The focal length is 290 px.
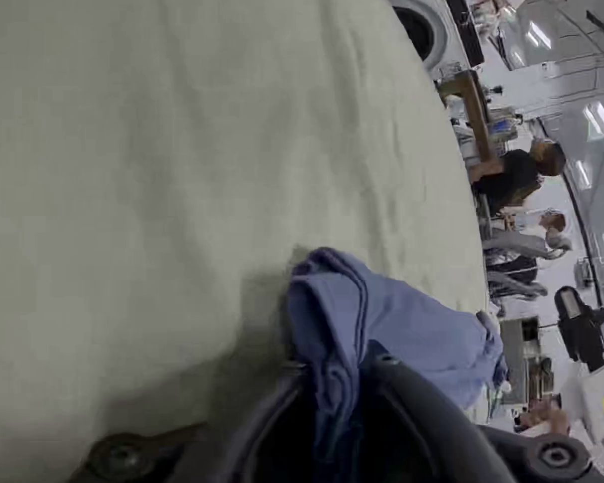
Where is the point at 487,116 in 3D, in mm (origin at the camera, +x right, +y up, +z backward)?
(1067, 716, -1309)

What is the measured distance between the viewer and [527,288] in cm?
184.1

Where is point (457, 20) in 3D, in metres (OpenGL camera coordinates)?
(0.640, 0.940, -0.844)

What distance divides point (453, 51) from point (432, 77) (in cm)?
18.2

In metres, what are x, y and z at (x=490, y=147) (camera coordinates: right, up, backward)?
(1.188, 0.582, -1.474)

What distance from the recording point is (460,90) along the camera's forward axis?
1.197m

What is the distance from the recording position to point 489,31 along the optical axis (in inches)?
37.03

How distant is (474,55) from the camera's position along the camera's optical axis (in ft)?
3.237

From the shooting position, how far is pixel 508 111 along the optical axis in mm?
1347

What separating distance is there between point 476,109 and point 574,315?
4.641 ft

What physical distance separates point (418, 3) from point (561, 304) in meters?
1.218

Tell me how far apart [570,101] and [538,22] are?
254.6 cm

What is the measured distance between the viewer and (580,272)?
5.197 metres

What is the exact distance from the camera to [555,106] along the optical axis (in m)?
4.289

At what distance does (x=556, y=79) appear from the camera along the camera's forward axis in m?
3.816

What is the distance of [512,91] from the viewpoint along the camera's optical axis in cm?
447.5
